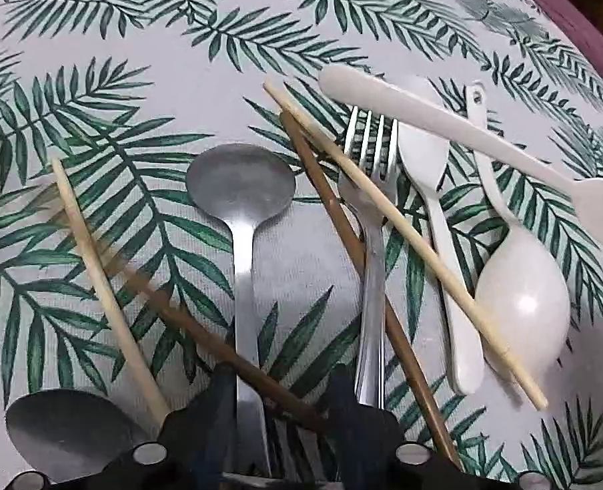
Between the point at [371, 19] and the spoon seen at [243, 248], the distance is 221 mm.
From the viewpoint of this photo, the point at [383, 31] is 264 mm away.
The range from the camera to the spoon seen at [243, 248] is 150 mm.
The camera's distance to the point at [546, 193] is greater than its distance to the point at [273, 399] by 88 mm.
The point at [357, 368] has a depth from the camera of 138 mm.
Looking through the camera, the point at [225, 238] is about 153 mm away.
